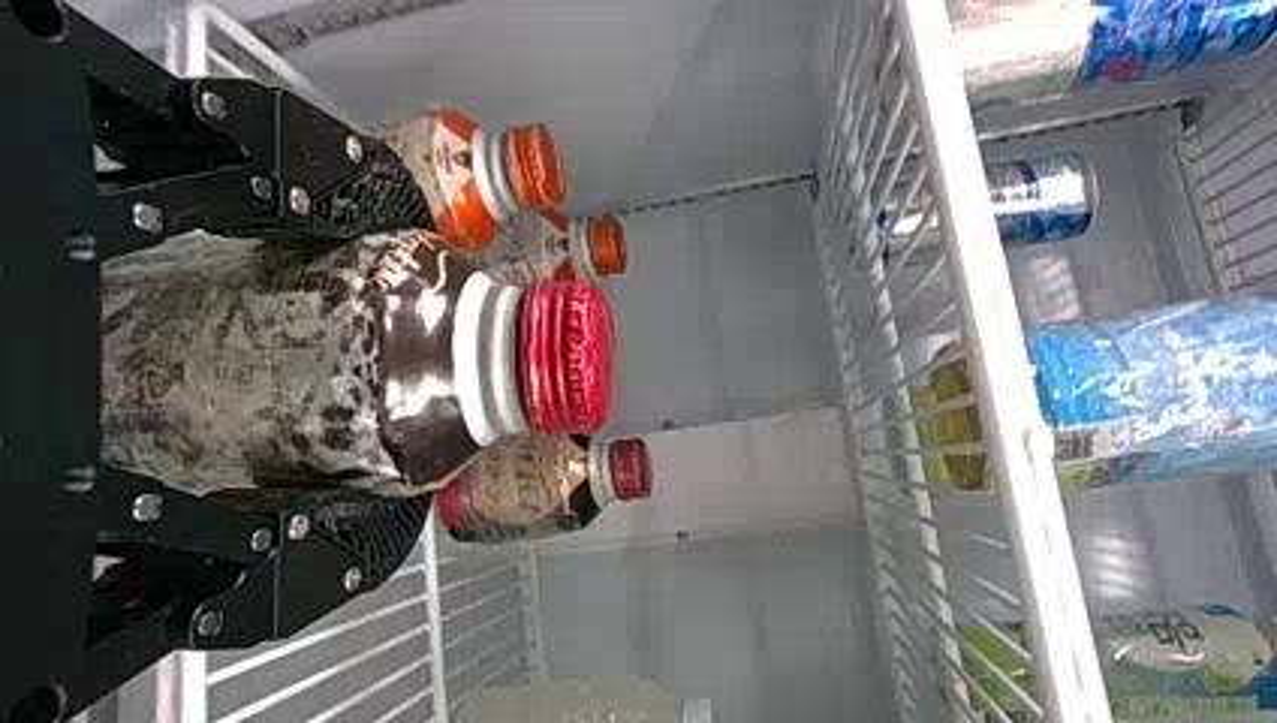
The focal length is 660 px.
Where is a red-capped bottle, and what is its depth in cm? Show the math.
Location: (489, 176)
Edge pixels: (453, 109), (513, 217)
Size in pixels = sqrt((513 - 453)^2 + (217 - 109)^2) = 124 px
Actual size ≈ 5.4 cm
Depth = focal length * actual size / size in pixels = 660 * 5.4 / 124 = 28.7 cm
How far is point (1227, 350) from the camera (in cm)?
22.3
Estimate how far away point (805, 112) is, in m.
0.444
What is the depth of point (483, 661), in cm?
48.4
